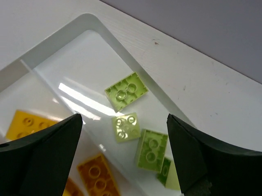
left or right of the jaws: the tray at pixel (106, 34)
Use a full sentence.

To grasp the tray at pixel (106, 34), the jaws have to slide left.

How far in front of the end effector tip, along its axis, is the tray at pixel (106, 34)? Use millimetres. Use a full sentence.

Along the tool axis, the tray at pixel (106, 34) sits beyond the tool tip by 125 millimetres.

